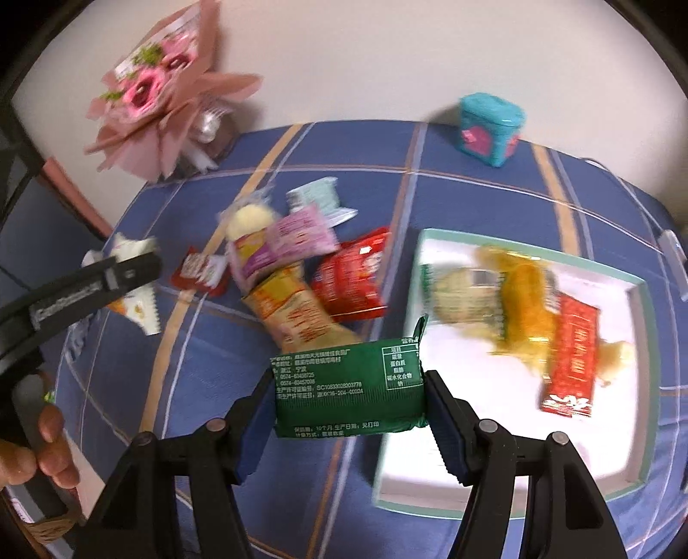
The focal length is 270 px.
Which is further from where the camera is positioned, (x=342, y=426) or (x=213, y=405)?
(x=213, y=405)

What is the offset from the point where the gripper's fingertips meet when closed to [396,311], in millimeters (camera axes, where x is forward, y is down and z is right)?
(99, -29, 41)

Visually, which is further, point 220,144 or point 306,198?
point 220,144

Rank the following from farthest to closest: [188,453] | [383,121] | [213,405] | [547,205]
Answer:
[383,121], [547,205], [213,405], [188,453]

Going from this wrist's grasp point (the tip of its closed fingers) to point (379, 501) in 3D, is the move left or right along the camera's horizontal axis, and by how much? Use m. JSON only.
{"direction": "right", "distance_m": 0.020}

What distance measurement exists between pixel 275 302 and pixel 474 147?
0.32 m

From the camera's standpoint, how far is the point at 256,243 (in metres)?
0.23

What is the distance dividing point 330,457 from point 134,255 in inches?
8.24

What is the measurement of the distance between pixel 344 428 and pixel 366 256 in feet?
0.49

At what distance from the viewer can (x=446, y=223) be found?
0.843 ft

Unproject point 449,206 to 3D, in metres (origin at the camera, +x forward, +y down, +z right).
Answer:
(0.266, -0.108, 0.112)

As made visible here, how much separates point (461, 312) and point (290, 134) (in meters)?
0.42

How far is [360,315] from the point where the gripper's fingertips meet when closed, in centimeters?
8.1

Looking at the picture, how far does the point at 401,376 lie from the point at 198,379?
0.23m

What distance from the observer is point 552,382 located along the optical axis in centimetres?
16.5

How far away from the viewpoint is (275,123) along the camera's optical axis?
0.42 m

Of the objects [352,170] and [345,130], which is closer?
[352,170]

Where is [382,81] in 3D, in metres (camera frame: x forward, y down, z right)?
(0.308, -0.352, 0.054)

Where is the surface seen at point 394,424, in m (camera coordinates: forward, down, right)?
(0.098, 0.049, 0.018)

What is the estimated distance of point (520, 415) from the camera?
0.17 metres

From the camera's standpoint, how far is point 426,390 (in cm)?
9.9

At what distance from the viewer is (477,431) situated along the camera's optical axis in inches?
2.71

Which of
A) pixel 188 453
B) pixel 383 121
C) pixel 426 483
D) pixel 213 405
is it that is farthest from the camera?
pixel 383 121

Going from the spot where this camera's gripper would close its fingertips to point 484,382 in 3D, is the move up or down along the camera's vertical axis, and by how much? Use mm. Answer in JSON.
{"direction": "down", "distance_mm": 28}

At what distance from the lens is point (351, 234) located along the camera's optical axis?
0.891ft

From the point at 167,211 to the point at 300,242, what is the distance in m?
0.34

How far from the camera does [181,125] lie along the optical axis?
25.5cm
